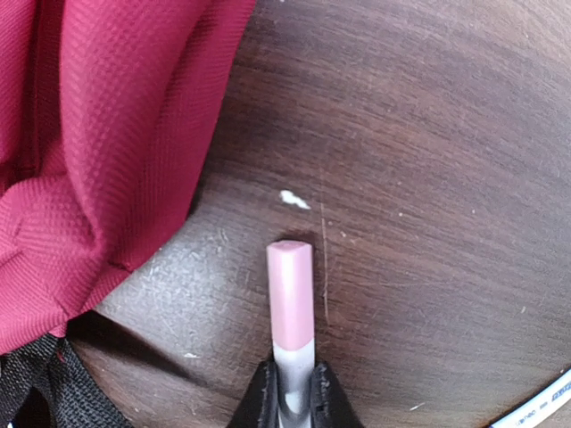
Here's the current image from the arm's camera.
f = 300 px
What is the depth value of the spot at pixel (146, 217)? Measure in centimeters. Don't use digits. Seven centimetres.
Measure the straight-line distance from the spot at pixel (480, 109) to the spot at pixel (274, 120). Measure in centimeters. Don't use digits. Seven centimetres.
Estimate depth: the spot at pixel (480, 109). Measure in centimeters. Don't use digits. Eight centimetres.
